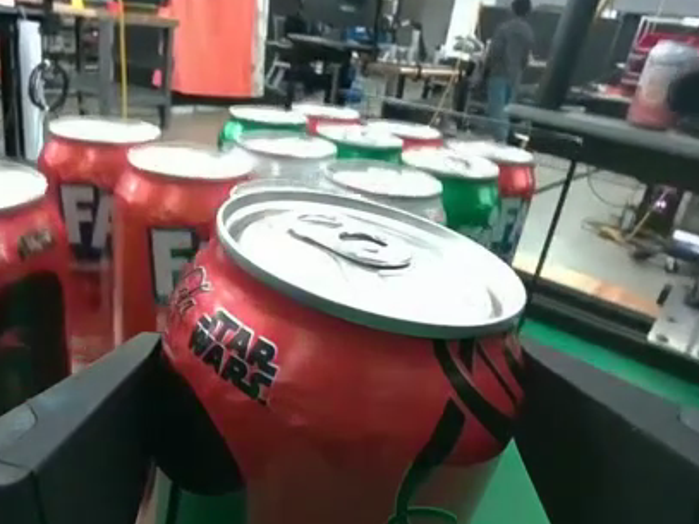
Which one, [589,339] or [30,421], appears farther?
[589,339]

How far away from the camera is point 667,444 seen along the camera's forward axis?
0.07 metres

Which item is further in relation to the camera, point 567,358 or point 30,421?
point 567,358

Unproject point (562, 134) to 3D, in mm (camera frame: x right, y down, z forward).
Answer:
(329, -199, 912)

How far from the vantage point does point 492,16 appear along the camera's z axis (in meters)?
5.18

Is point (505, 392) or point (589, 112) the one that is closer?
point (505, 392)

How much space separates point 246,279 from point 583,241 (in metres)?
3.59

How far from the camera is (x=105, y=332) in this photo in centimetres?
27.3

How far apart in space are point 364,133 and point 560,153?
0.66 m

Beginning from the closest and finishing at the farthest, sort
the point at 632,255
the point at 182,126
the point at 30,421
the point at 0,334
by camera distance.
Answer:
the point at 30,421
the point at 0,334
the point at 632,255
the point at 182,126

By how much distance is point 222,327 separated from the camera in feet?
0.27

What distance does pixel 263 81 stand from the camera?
5.58m

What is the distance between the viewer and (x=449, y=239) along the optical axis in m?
0.11

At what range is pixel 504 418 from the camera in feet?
0.29

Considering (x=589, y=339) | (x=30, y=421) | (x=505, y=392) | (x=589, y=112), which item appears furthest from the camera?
(x=589, y=112)

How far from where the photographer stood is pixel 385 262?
0.312ft

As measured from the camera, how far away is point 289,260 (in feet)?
0.29

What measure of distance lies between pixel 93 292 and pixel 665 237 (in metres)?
3.70

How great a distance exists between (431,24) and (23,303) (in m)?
5.44

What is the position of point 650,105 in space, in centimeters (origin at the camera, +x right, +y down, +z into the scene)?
(44.6, -23.5, 88.6)

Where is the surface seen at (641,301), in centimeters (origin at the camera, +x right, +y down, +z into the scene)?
(29.7, 4.1, 60.9)

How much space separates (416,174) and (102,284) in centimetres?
16.3

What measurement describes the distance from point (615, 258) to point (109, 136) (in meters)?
3.32
